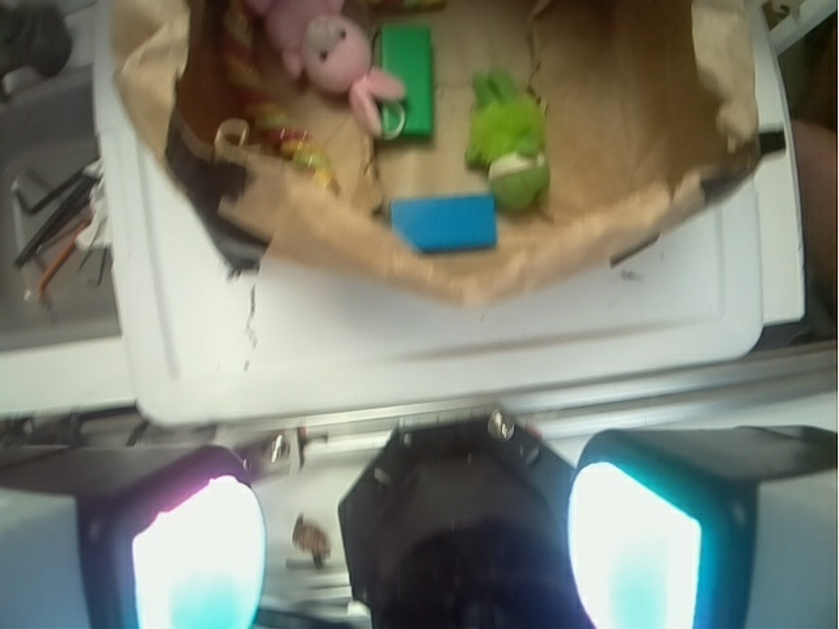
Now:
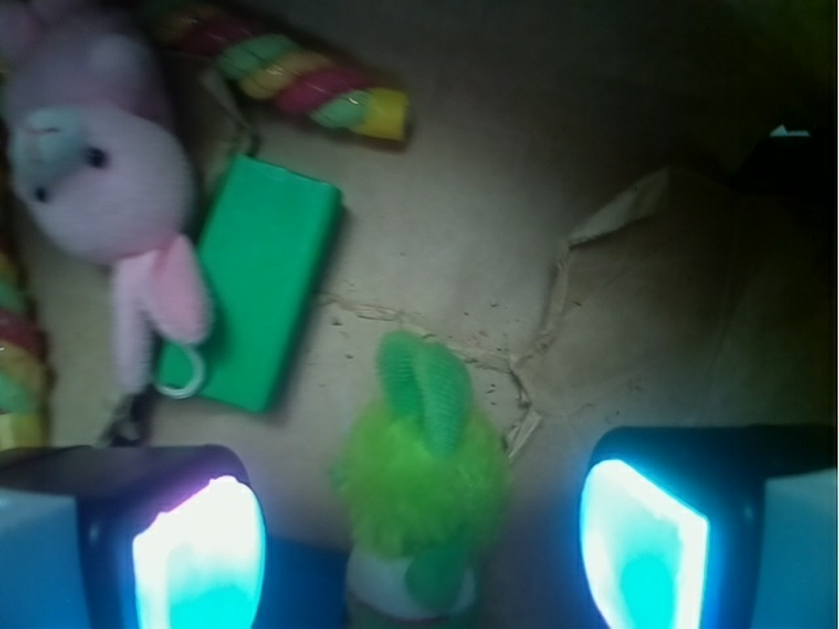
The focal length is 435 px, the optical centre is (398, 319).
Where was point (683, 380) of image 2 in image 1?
[604, 66]
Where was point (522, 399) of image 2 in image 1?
[536, 97]
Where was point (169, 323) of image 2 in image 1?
[388, 94]
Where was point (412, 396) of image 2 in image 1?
[491, 90]
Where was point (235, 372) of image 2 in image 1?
[414, 116]
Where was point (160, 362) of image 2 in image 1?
[383, 120]
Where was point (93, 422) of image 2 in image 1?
[353, 170]
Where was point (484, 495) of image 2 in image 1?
[532, 115]
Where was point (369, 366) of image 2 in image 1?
[463, 108]
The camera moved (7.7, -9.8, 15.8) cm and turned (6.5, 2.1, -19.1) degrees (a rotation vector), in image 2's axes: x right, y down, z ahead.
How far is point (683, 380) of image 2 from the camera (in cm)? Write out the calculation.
Same point in image 1: (604, 66)
Lens distortion: too large to triangulate
Depth by eye ≈ 12.4 cm
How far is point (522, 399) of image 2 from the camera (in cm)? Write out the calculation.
Same point in image 1: (536, 97)
Lens distortion: small
Corrected for the turn = (536, 97) rotated by (-6.5, -2.1, 19.1) degrees = (567, 208)
Disparity in y = 208 − 399 = -191 px
Pixels from centre = 208 − 319 = -111 px
Depth = (focal length × move down − pixels from centre × move ahead) / disparity = (435 × (-9.8) − (-111) × 15.8) / (-191) = (-4263 − (-1753.8)) / (-191) = -2509.2 / (-191) = 13.1 cm
